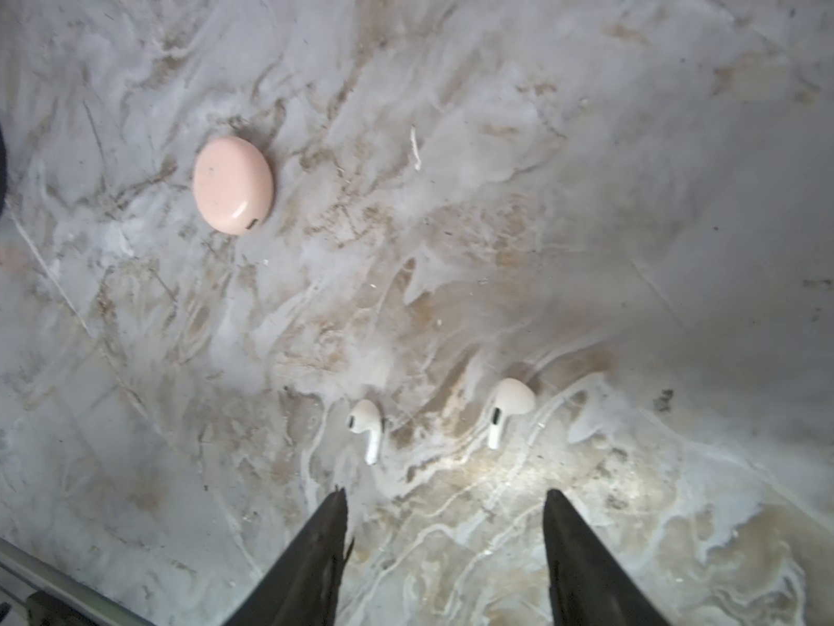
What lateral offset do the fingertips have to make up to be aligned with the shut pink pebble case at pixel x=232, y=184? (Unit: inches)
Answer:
Left: 4.4 inches.
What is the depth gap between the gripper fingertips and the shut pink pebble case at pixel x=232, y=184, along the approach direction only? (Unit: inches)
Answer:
About 5.4 inches.
